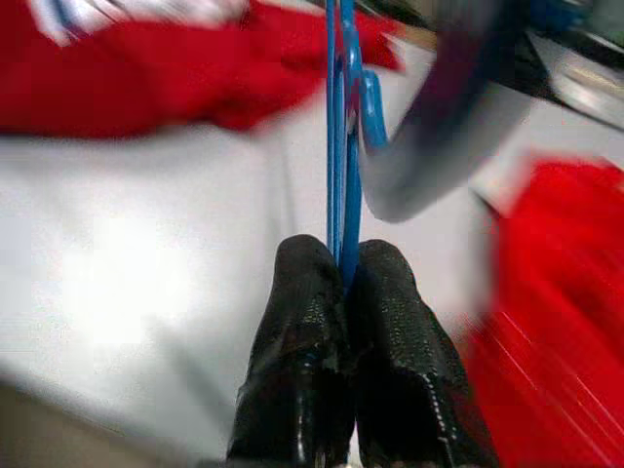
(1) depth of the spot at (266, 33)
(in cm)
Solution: 42 cm
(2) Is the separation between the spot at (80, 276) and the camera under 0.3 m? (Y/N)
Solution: Y
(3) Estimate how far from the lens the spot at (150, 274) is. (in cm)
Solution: 20 cm
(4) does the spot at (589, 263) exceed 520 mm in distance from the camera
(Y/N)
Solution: N
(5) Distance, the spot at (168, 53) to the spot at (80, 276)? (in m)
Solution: 0.18 m
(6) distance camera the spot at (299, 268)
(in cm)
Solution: 7 cm
